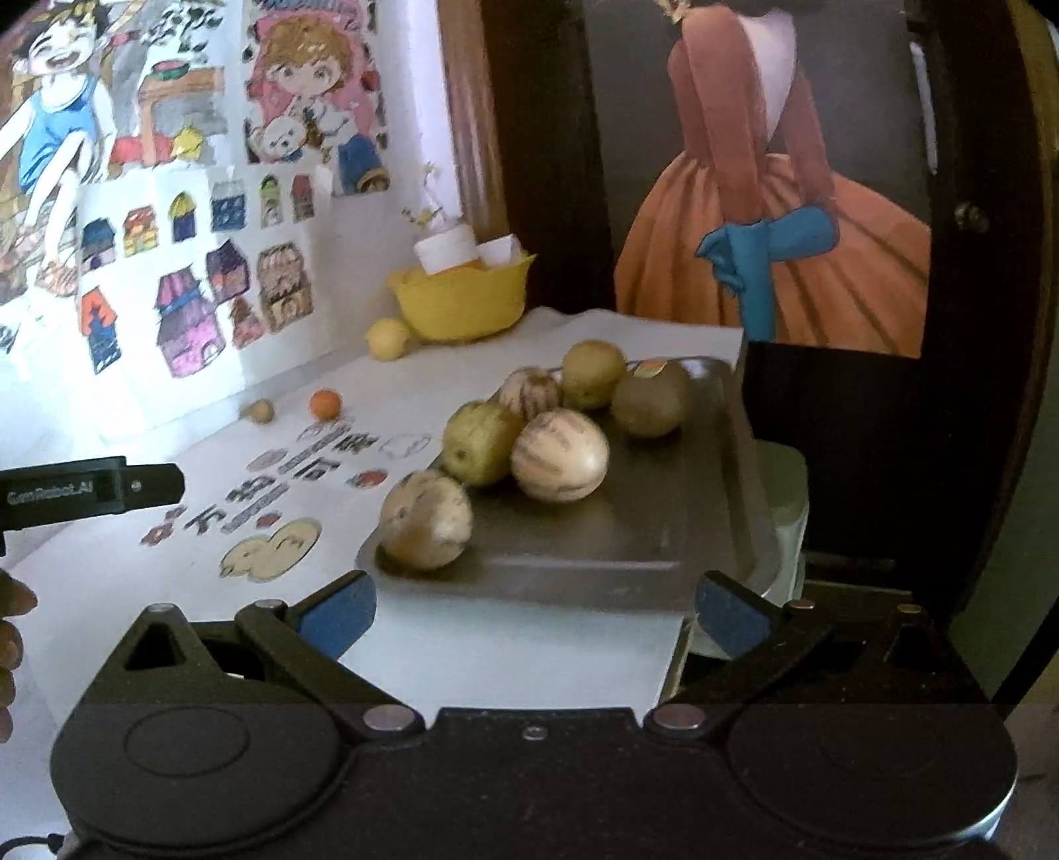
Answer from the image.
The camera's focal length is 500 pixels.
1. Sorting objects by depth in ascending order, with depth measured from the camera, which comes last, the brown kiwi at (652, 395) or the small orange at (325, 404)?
the small orange
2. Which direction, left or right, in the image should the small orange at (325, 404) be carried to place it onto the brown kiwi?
right
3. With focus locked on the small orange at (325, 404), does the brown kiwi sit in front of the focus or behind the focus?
in front of the focus
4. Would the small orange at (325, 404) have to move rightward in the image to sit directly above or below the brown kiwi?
yes
